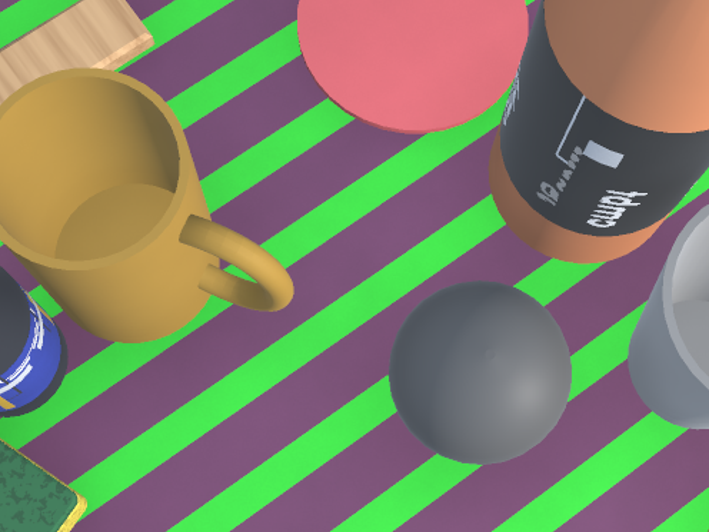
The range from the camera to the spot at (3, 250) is 53 centimetres.
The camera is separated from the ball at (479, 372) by 45 centimetres.
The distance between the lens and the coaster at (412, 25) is 55 centimetres.
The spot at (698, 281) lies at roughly 50 centimetres from the camera.
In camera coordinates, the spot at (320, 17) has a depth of 55 centimetres.
